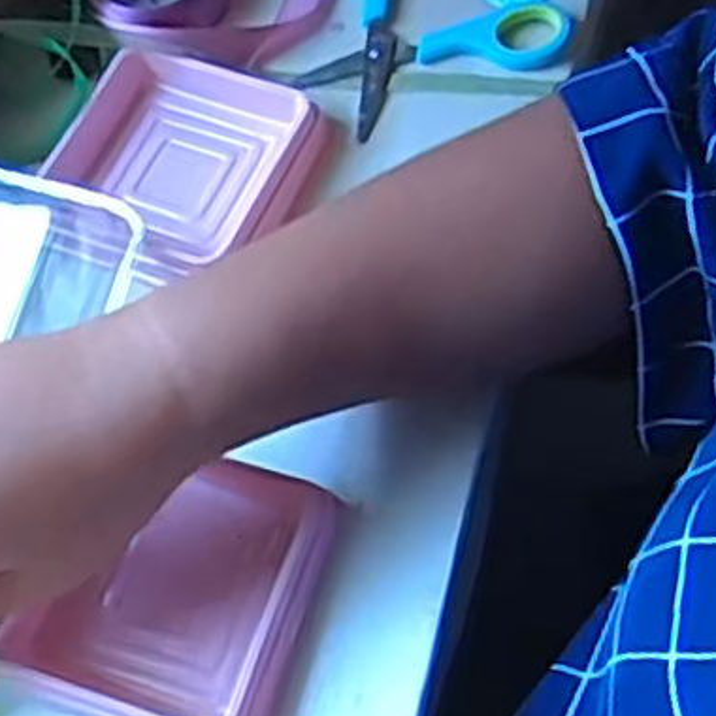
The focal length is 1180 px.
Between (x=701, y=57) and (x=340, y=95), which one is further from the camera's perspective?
(x=340, y=95)

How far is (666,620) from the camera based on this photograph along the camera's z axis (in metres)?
0.331

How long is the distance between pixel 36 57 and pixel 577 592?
0.385 metres

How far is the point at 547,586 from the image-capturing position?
0.638 metres

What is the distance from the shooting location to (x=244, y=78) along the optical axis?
46.8 cm

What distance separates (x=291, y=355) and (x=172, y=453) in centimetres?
4.4

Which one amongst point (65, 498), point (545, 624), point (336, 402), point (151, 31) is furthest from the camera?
point (545, 624)

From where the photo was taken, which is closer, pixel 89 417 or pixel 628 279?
pixel 89 417

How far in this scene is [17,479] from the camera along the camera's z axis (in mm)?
329

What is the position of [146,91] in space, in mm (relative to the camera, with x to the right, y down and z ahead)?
(-88, -111, 490)

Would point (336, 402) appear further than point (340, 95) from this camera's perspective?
No

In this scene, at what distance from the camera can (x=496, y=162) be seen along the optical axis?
1.257 ft

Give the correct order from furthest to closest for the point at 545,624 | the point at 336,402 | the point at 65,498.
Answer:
the point at 545,624
the point at 336,402
the point at 65,498

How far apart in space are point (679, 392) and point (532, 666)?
10.09 inches

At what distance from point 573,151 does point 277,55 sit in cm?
16.0

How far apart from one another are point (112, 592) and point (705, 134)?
0.820ft

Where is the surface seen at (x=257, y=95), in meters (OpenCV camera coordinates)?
(-0.040, -0.106, 0.472)

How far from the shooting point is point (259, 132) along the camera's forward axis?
0.477 m

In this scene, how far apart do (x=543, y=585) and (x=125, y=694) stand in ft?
0.998

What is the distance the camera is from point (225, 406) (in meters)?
0.347

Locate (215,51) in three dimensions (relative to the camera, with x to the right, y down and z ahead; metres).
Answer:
(-0.058, -0.125, 0.479)

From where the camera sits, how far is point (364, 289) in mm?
357

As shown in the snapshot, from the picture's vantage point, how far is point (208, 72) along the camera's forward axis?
0.473 metres
